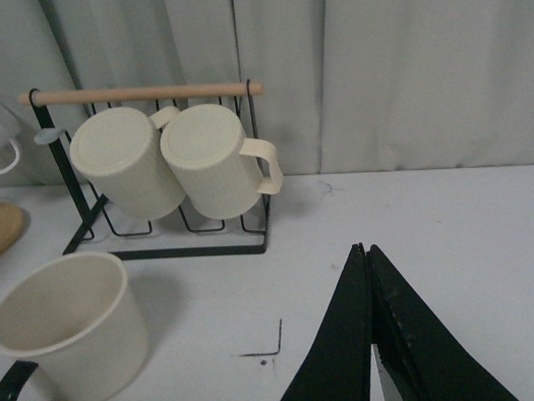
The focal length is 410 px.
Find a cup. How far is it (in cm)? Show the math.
Position in the image: (72, 320)
Edge pixels: (31, 275), (129, 383)
Size in pixels = √((129 − 31)² + (383 − 275)²) = 146 px
Physical size ≈ 11.9 cm
Depth = focal length × physical size ÷ size in pixels = 410 × 11.9 ÷ 146 = 33.4 cm
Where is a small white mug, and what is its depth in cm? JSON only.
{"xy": [115, 152], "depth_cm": 35.5}
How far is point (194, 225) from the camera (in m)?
0.49
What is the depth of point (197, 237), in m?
0.48
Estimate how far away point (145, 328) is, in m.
0.36
